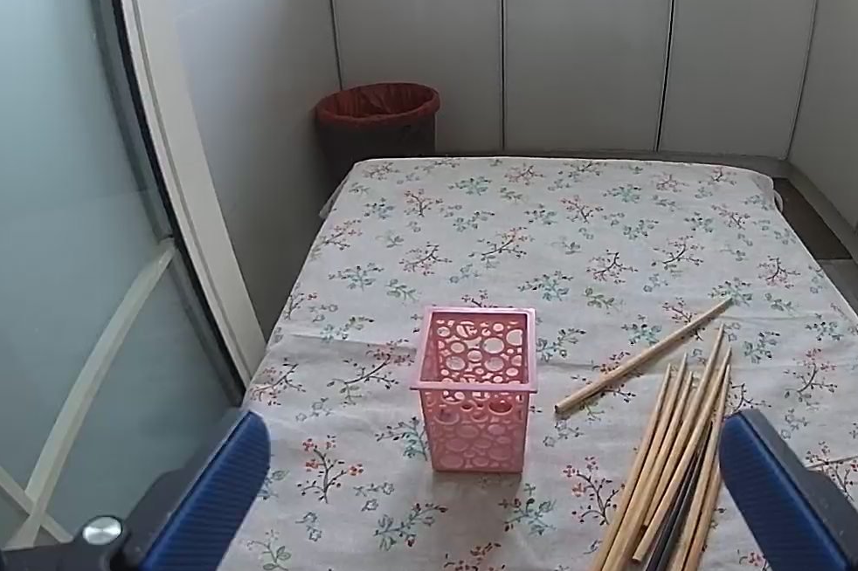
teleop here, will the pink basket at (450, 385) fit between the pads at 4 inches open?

Yep.

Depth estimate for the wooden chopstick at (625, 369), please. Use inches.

17.6

